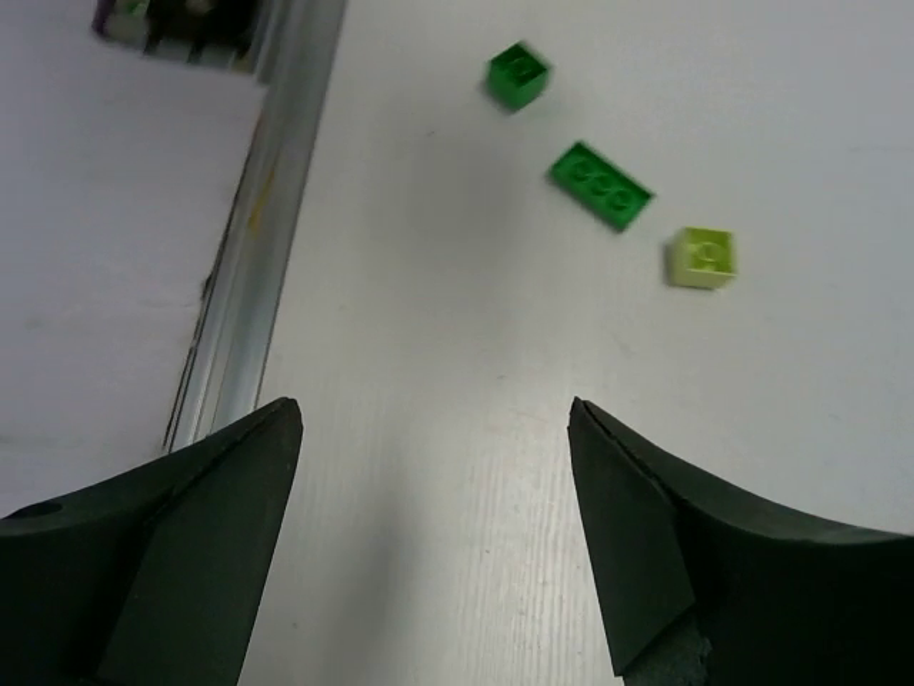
the lime brick @ (x=703, y=260) distance from fingertips (cm) = 25.7
